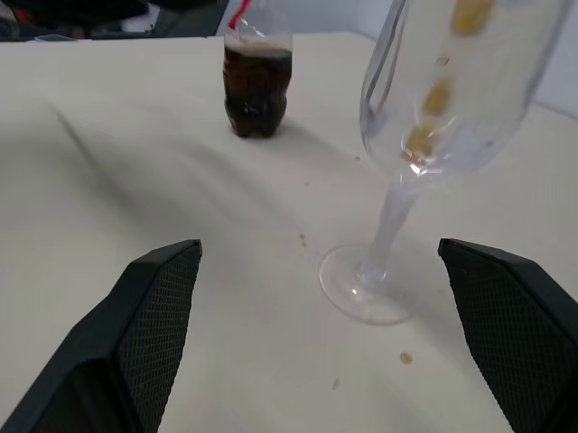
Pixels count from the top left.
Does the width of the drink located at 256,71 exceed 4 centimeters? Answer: yes
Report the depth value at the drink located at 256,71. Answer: about 33.1 centimeters
